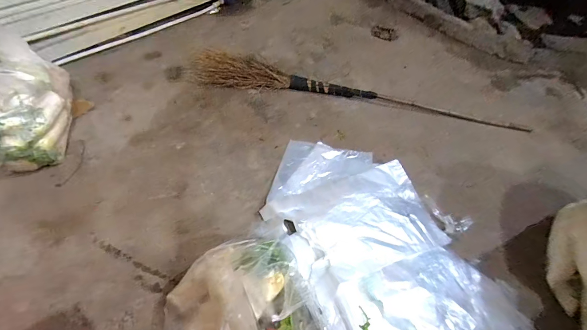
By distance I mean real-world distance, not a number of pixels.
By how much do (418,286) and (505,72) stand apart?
5.725ft

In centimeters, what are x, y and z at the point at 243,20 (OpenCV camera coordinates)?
(-31.4, -90.2, 186.6)

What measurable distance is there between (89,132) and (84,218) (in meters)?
0.386

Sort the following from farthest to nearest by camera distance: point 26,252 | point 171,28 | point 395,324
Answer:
point 171,28, point 26,252, point 395,324

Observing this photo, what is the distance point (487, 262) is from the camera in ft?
3.311

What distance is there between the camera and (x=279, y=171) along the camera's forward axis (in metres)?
1.102

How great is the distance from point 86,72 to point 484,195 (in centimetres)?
189.4

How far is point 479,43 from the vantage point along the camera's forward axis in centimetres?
196.9

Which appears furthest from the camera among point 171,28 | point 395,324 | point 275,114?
point 171,28

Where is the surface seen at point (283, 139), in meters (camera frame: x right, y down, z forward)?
(-0.042, -0.108, 1.247)

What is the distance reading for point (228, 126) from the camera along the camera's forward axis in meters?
1.287

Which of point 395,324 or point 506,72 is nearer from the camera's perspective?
point 395,324

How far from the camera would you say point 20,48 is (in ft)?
3.288

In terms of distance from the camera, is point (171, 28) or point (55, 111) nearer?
point (55, 111)

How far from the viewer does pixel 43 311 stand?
30.79 inches

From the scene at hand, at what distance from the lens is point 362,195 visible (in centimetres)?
98.5

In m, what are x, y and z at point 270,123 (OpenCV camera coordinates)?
(-0.098, -0.180, 1.286)

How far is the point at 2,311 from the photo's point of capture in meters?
0.761

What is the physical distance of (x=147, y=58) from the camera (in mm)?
1546

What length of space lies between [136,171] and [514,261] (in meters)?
1.298

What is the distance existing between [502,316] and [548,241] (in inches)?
10.57

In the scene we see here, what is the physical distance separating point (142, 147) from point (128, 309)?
60.0 cm

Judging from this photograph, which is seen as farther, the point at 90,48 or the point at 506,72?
the point at 506,72
